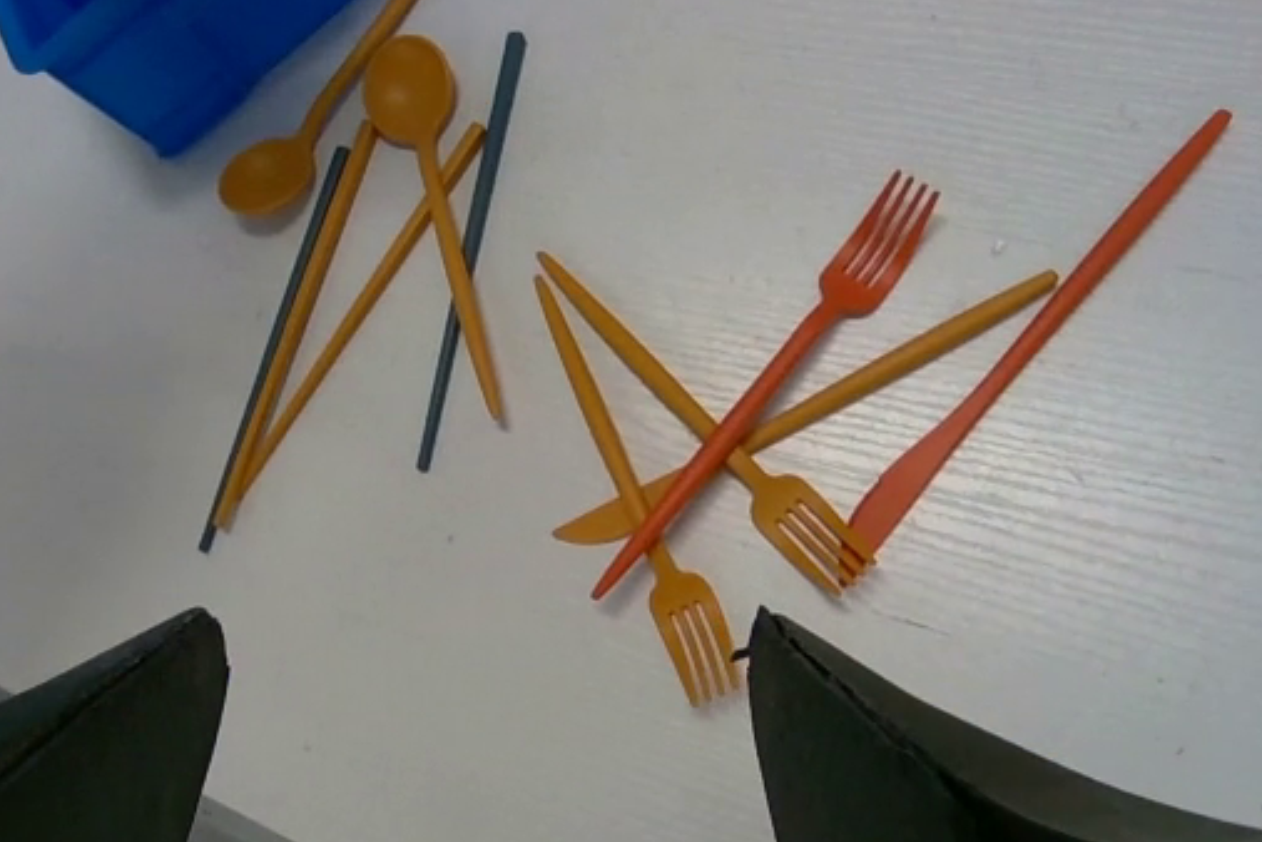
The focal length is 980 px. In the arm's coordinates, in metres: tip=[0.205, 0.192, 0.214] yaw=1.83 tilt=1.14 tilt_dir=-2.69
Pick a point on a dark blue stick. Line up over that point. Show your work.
Dark blue stick: at (516, 41)
Going straight down, the gripper lands at: (732, 694)
Gap right in the image ≈ -0.078 m
Gap up in the image ≈ 0.268 m
Image right, in the arm's axes = (cos(yaw), sin(yaw)) = (cos(1.83), sin(1.83)) = (-0.256, 0.967)
Image up, in the arm's axes = (-sin(yaw), cos(yaw)) = (-0.967, -0.256)
Move = gap right * image right + gap up * image up = -0.078 * (-0.256, 0.967) + 0.268 * (-0.967, -0.256) = (-0.239, -0.144) m
Goal = tip + move = (0.205, 0.192) + (-0.239, -0.144) = (-0.034, 0.048) m
Length of the move = sqrt((-0.239)^2 + (-0.144)^2) = 0.279 m
Lined up already (within 0.02 m)? 0.279 >= 0.02, so no
